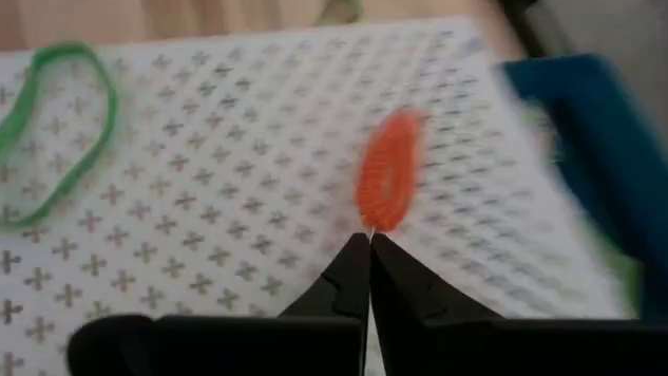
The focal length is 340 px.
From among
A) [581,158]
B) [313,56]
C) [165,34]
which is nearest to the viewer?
[313,56]

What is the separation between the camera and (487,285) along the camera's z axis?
0.14 metres

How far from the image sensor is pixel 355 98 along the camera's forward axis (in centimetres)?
15.7

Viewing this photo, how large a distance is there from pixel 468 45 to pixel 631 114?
24.2 cm

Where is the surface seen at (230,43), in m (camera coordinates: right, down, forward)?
(-0.047, -0.065, 0.156)

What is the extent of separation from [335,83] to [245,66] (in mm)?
41

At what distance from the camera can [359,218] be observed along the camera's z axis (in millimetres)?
136

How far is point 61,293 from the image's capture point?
10.9cm

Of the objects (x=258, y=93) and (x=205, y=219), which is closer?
(x=205, y=219)

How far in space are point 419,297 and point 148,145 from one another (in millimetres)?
116

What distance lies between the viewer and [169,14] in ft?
1.03

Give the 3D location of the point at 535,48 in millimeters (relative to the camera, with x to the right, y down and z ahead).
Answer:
(234, -162, 394)

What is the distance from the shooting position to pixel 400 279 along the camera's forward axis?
2.89 inches

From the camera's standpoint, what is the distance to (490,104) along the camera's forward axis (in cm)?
17.1

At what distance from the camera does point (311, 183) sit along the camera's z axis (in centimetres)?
13.8

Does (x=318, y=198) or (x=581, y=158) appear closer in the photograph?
(x=318, y=198)

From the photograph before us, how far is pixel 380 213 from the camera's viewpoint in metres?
0.13

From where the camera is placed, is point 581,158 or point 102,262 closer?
point 102,262

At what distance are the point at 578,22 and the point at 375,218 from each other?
574 millimetres

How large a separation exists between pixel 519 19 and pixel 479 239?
0.38 meters

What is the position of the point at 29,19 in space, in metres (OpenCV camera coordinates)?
(-0.254, -0.140, 0.286)

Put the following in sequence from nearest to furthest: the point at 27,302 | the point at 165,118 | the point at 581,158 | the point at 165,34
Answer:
1. the point at 27,302
2. the point at 165,118
3. the point at 165,34
4. the point at 581,158

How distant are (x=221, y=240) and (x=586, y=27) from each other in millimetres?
629
